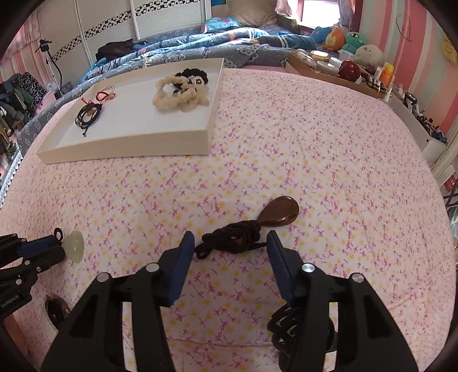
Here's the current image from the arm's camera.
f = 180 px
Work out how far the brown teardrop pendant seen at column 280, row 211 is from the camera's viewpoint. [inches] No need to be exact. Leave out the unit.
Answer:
5
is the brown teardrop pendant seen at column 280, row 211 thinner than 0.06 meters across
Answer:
Yes
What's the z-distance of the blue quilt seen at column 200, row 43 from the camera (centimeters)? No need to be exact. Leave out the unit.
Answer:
89
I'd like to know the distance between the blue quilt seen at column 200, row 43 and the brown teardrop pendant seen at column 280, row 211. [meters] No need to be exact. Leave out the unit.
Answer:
1.29
